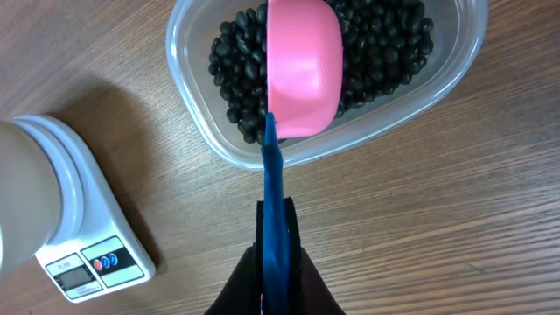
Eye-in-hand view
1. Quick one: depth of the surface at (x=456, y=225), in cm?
Maybe 21.2cm.
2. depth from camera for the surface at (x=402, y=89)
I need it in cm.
17.1cm from the camera.
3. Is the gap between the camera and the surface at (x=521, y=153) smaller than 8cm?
No
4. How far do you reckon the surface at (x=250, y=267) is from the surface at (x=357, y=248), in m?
They're about 0.187m apart.
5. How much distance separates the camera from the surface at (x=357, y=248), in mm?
I'd say 240mm.
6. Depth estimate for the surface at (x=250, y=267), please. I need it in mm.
Around 76mm.
